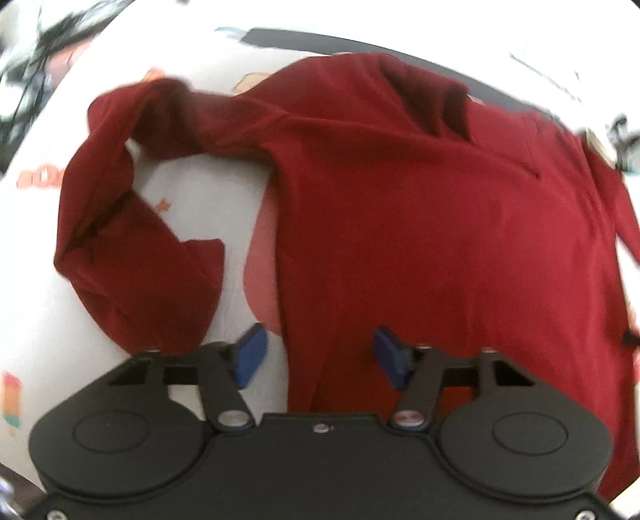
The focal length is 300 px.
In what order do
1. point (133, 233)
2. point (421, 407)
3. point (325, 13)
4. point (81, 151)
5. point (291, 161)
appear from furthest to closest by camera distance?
1. point (325, 13)
2. point (291, 161)
3. point (133, 233)
4. point (81, 151)
5. point (421, 407)

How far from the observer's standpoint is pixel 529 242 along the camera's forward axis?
0.21 m

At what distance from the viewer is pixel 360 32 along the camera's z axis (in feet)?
1.14

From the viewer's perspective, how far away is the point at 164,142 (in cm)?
18.1

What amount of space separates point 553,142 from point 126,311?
0.48m

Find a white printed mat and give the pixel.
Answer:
(40,280)

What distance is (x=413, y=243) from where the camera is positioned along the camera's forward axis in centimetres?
18.9

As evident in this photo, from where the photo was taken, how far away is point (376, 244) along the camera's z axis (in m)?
0.18

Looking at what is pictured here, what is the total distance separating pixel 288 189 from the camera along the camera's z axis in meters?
0.18

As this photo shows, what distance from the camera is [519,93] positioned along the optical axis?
0.36 meters

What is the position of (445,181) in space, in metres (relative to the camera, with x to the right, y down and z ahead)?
(0.099, -0.066, 0.216)

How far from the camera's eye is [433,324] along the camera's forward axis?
0.17m

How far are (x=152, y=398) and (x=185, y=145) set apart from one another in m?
0.18

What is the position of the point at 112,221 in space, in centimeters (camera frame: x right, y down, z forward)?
(-13.4, -2.7, 15.7)

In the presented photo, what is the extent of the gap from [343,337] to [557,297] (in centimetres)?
19.3

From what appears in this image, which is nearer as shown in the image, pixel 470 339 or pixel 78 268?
pixel 78 268

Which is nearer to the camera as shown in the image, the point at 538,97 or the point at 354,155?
the point at 354,155

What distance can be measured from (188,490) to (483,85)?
19.65 inches
